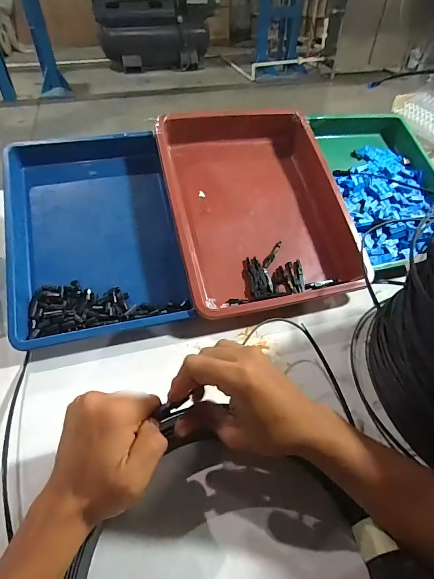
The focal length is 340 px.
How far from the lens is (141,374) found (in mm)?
423

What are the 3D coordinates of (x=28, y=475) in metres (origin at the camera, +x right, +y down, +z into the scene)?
(-0.187, 0.185, 0.337)

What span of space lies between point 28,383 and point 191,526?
9.51 inches

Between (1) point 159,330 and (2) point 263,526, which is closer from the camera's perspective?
(2) point 263,526

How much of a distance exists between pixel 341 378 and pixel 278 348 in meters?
0.09

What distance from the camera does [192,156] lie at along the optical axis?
573 millimetres

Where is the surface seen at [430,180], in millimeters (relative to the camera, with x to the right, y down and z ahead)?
(393, -201, 624)

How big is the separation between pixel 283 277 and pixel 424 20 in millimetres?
1513

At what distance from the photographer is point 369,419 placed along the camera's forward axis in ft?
1.24

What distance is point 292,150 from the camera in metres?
0.61

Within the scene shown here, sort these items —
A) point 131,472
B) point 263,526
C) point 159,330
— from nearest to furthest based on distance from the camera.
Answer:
point 131,472 → point 263,526 → point 159,330

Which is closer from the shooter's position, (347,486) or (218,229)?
(347,486)

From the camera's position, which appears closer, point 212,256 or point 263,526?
point 263,526

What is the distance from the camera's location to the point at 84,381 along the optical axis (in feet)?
1.35

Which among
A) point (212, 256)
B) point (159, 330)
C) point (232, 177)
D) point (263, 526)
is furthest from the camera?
point (232, 177)

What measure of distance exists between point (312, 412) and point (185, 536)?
0.537ft

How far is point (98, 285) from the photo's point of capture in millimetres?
477

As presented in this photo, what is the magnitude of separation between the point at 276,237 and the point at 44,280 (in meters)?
0.35

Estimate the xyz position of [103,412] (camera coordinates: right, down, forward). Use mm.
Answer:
(-88, 96, 264)

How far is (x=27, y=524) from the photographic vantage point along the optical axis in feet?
0.82

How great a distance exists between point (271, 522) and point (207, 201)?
1.442ft

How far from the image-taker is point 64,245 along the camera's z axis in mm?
493

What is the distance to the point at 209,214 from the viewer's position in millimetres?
551
